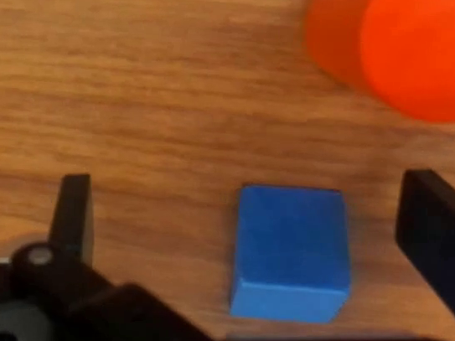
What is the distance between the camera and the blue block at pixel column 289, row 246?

16 centimeters

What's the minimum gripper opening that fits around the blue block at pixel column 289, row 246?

3 centimeters

